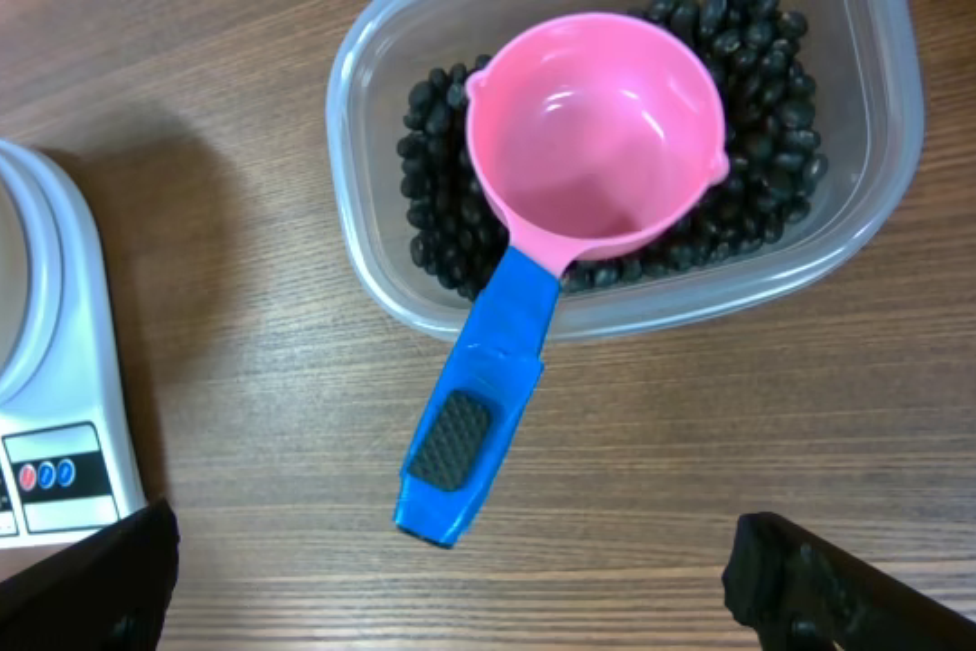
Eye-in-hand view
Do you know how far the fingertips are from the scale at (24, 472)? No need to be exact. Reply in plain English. The distance from the fingertips to the scale at (24, 472) is 32 cm.
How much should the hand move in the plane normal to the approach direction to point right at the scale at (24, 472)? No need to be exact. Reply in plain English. The in-plane displacement from the gripper axis to the scale at (24, 472) amounts to 23 cm to the left and 13 cm down.
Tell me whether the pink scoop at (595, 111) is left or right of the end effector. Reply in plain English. The pink scoop at (595, 111) is positioned to the gripper's right.
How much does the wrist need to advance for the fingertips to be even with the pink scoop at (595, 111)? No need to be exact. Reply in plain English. The approach depth from the fingertips to the pink scoop at (595, 111) is about 14 cm.
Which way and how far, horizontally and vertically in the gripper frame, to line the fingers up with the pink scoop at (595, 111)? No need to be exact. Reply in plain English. To center the pink scoop at (595, 111) on the tool axis, the gripper moves 4 cm to the right and 5 cm up.
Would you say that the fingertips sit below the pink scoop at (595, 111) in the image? Yes.
